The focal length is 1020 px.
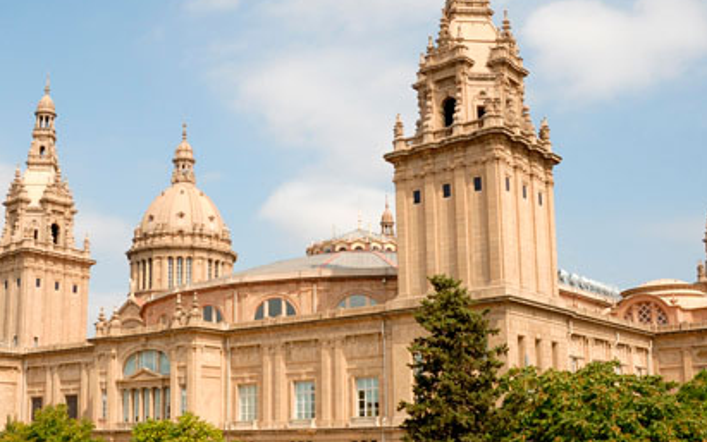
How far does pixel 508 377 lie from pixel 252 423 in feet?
120

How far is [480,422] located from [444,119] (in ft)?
117

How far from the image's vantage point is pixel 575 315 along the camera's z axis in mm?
68188

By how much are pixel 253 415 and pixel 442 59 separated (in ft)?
93.6

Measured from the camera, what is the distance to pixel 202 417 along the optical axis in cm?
7197

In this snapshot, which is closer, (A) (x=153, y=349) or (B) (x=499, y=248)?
(B) (x=499, y=248)

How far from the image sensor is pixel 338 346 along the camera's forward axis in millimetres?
69074

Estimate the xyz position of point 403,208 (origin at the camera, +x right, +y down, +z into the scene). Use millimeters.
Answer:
(3236, -783, 67220)

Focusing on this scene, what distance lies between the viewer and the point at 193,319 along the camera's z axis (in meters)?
74.1

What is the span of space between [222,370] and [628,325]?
1191 inches

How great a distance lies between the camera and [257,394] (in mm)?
73468

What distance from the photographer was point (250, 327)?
242 feet

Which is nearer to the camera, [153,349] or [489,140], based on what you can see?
[489,140]

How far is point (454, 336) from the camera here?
35199mm

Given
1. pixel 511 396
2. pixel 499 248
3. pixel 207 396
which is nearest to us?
pixel 511 396

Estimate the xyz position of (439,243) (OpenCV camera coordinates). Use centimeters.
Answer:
(539, 142, 6487)

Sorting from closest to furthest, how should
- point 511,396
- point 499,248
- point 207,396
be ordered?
point 511,396
point 499,248
point 207,396

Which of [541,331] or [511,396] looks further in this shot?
[541,331]

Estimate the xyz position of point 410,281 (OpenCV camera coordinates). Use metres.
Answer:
(3.60, 3.86, 65.65)

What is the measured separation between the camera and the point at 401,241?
66.5m

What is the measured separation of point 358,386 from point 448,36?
945 inches

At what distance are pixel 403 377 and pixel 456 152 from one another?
14582 mm

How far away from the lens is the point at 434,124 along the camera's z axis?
67039 millimetres
